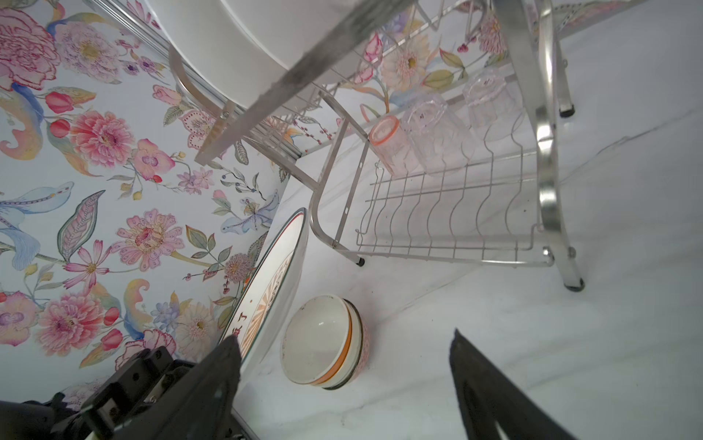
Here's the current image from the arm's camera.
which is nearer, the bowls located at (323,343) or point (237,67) That's point (237,67).
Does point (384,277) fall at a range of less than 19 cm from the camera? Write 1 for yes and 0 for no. 0
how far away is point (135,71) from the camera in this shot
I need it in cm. That's 67.6 cm.
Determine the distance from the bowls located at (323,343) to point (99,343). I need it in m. roughly 0.590 m
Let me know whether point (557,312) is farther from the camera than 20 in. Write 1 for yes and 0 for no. 0
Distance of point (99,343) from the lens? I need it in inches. Roughly 23.0 in from the viewpoint.
